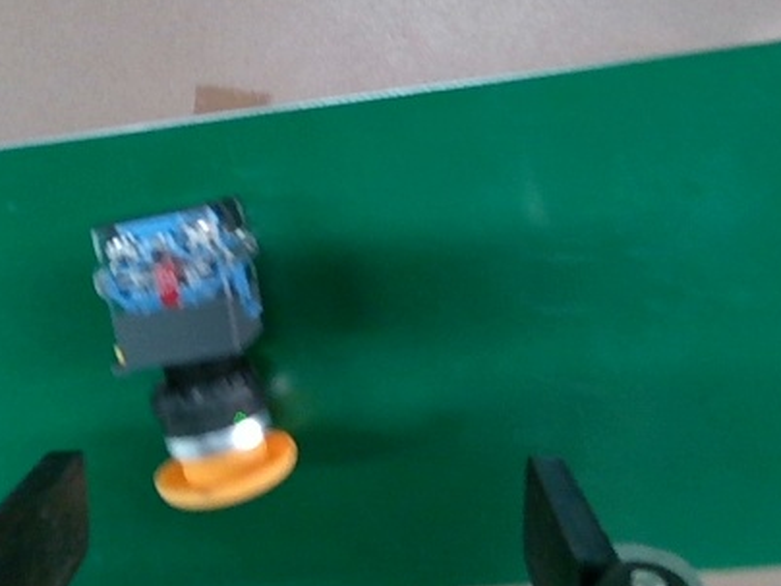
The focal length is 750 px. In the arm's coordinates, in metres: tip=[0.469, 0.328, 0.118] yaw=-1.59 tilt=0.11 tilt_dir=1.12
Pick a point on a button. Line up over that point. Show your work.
Button: at (190, 316)
Spot straight below the gripper: (342, 397)
Error right in the picture ≈ -0.034 m
Error up in the picture ≈ 0.031 m
Picture right, in the arm's axes = (cos(yaw), sin(yaw)) = (cos(-1.59), sin(-1.59)) = (-0.019, -1.000)
Picture up, in the arm's axes = (-sin(yaw), cos(yaw)) = (1.000, -0.019)
Move = error right · picture right + error up · picture up = -0.034 · (-0.019, -1.000) + 0.031 · (1.000, -0.019) = (0.032, 0.033) m
New position = tip + move = (0.469, 0.328) + (0.032, 0.033) = (0.501, 0.361) m
Distance to move = √(0.032² + 0.033²) = 0.046 m
Lined up to begin with (within 0.02 m)? 0.046 ≥ 0.02, so no
